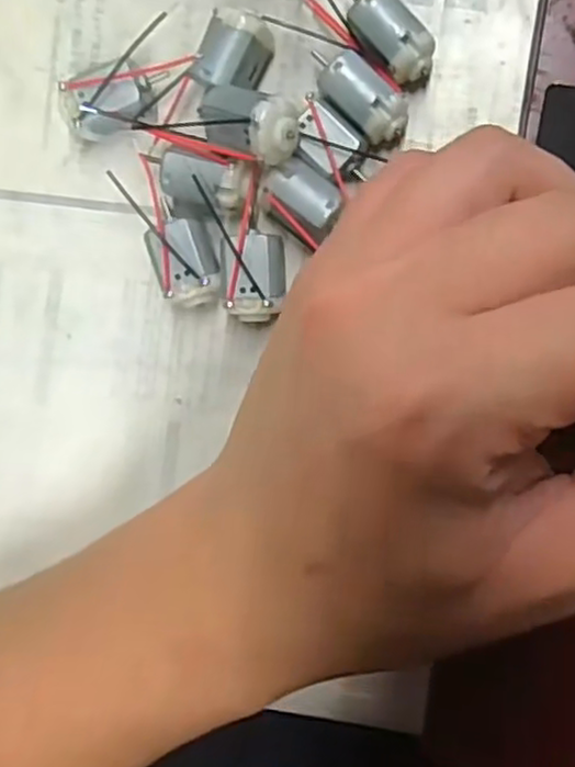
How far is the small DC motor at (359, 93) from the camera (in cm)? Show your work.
Endpoints: (311, 52), (400, 141)
Actual size: about 3.9 cm
Apparent size = sqrt((400 - 311)^2 + (141 - 52)^2) = 126 px
Focal length: about 750 px
Depth = focal length * actual size / apparent size = 750 * 3.9 / 126 = 23.2 cm
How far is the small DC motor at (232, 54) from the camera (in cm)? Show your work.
Endpoints: (196, 52), (274, 52)
Actual size: about 2.4 cm
Apparent size = 274 - 196 = 78 px
Depth = focal length * actual size / apparent size = 750 * 2.4 / 78 = 23.1 cm
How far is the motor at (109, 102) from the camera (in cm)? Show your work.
Endpoints: (65, 114), (149, 78)
Actual size: about 2.9 cm
Apparent size = sqrt((149 - 65)^2 + (114 - 78)^2) = 91 px
Depth = focal length * actual size / apparent size = 750 * 2.9 / 91 = 23.9 cm
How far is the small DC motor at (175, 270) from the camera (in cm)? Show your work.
Endpoints: (169, 218), (201, 305)
Actual size: about 3.0 cm
Apparent size = sqrt((201 - 169)^2 + (305 - 218)^2) = 93 px
Depth = focal length * actual size / apparent size = 750 * 3.0 / 93 = 24.2 cm
